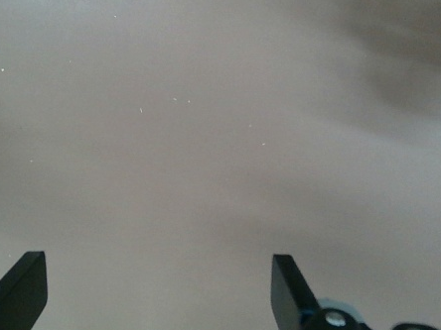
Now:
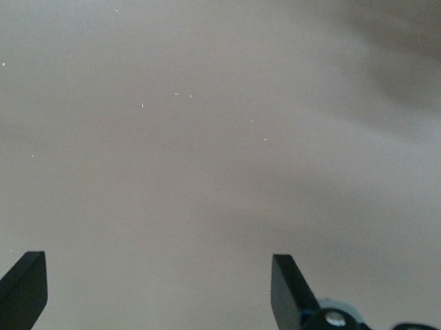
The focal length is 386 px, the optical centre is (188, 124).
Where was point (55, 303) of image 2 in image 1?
[53, 305]
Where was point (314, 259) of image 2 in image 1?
[312, 263]
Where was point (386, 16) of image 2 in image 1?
[384, 22]
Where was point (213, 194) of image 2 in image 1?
[211, 199]
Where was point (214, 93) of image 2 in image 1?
[212, 98]
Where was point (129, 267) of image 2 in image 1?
[128, 271]
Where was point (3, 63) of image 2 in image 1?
[2, 69]
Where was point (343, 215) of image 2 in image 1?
[341, 220]
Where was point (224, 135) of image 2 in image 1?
[223, 140]
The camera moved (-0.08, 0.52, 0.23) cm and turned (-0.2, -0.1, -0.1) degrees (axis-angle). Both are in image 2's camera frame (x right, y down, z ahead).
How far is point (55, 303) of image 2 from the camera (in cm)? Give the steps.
Same point in image 1: (53, 305)
Lens distortion: small
With the camera's turn undone = (53, 305) rotated by (0.2, 0.1, 0.1) degrees = (54, 303)
Parallax in x = 54 − 55 = -1 px, too small to triangulate
Depth ≈ 64.9 cm
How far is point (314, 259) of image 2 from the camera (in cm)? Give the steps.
Same point in image 1: (312, 263)
Lens distortion: small
With the camera's turn undone = (312, 263) rotated by (0.2, 0.1, 0.1) degrees = (312, 262)
Parallax in y = 262 − 259 = 3 px, too small to triangulate
Depth ≈ 61.5 cm
